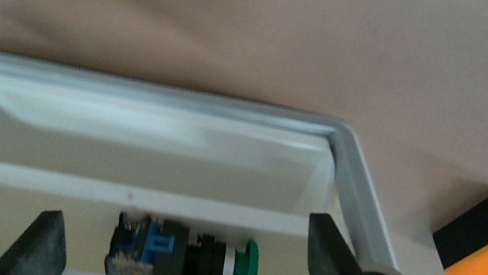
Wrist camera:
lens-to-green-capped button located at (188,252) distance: 0.215 meters
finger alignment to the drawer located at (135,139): 0.042 meters left, 0.010 meters up
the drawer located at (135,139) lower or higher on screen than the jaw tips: higher
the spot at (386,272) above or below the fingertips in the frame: below
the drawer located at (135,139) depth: 0.284 meters
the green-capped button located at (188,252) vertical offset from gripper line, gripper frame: 0.032 meters down
